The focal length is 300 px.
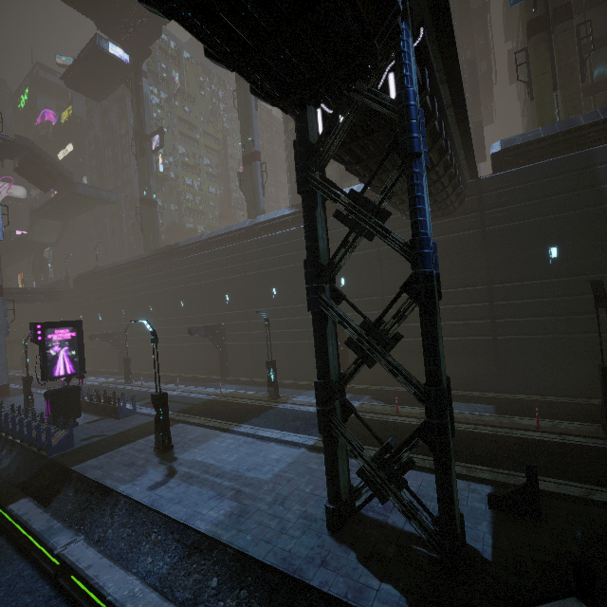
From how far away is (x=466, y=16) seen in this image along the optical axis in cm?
3130

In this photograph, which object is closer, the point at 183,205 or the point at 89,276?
the point at 89,276

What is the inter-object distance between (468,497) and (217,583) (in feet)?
21.9

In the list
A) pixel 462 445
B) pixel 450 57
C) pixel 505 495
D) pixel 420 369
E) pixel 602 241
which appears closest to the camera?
pixel 505 495

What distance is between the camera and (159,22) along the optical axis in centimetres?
3619

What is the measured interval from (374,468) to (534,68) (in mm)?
25333

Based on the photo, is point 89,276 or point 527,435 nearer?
point 527,435

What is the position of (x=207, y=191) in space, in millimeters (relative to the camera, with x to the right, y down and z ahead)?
(-20250, -23642, 63844)

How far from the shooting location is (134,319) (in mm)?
36594

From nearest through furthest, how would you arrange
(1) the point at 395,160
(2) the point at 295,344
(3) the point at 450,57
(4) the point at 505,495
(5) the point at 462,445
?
(4) the point at 505,495
(3) the point at 450,57
(1) the point at 395,160
(5) the point at 462,445
(2) the point at 295,344

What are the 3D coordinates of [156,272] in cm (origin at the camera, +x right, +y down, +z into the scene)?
(-1628, -342, 3372)

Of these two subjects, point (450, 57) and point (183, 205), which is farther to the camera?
point (183, 205)

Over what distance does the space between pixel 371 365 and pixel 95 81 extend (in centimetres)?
5914

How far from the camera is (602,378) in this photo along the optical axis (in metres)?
10.9

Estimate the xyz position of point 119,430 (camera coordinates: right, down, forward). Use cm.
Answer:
(-978, 671, 1609)

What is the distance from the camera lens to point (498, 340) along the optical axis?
16.5 metres

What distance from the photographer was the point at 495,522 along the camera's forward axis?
23.9ft

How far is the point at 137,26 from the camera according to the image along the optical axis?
35688 mm

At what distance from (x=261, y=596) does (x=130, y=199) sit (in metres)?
61.5

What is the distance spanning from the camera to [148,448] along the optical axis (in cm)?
1341

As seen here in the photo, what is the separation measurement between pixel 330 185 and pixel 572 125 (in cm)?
1575

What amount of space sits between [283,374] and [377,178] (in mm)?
17460

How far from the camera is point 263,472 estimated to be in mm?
10469
